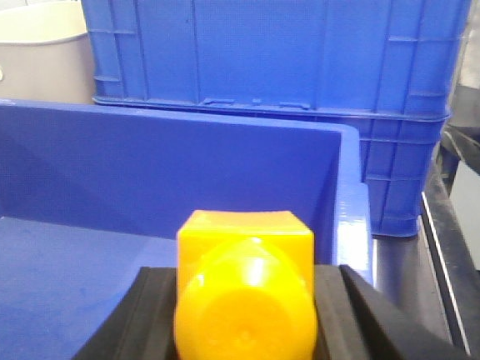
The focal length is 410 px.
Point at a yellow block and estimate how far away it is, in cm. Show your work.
Position in the image: (244, 287)
Endpoints: (176, 305), (314, 305)
Size in pixels = 314 - 176 = 138 px
True size ~ 2.8 cm
Distance = focal length * true size / size in pixels = 410 * 2.8 / 138 = 8.3 cm
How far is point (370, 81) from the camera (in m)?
0.44
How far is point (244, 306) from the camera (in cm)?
7.8
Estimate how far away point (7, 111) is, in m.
0.49
